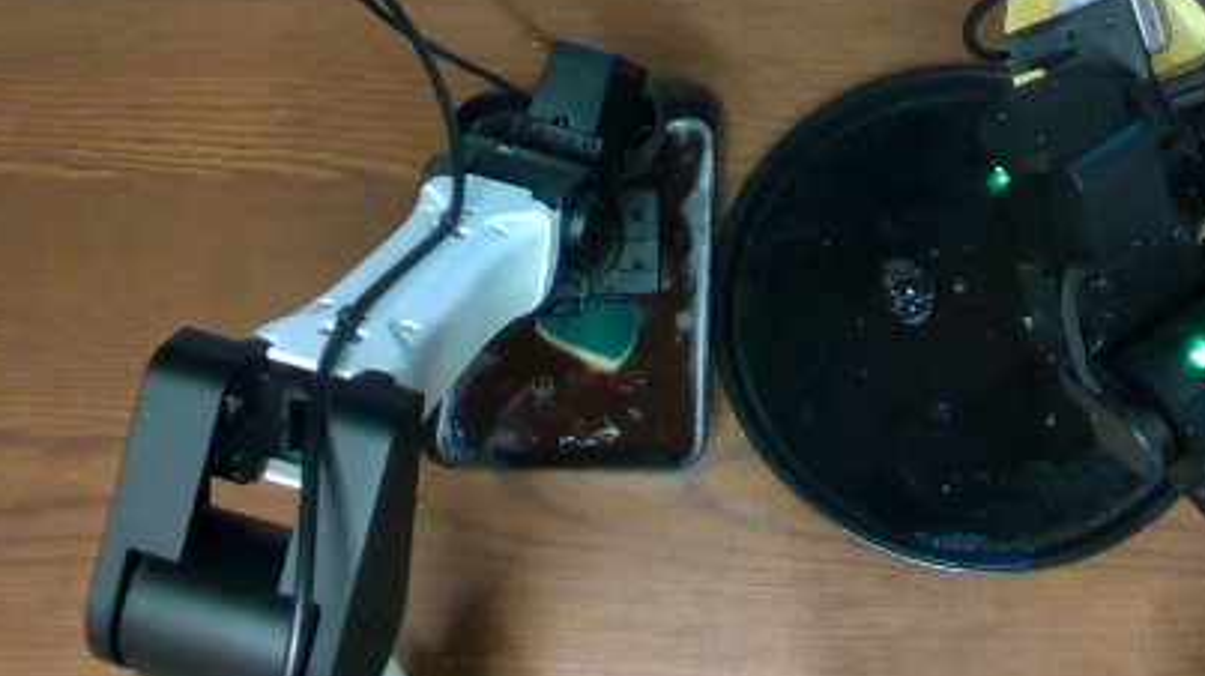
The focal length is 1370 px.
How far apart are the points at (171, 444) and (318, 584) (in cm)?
7.0
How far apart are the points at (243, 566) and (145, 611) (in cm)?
3.5
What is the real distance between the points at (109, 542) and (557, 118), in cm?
32.6
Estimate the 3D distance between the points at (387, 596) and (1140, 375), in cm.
29.0
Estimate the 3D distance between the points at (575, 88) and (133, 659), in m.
0.357
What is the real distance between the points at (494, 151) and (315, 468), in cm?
24.6
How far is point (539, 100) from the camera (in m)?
0.719
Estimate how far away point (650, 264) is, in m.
0.832
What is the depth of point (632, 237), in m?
0.834
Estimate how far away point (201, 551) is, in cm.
47.3
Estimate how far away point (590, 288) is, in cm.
83.3
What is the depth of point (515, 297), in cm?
62.1
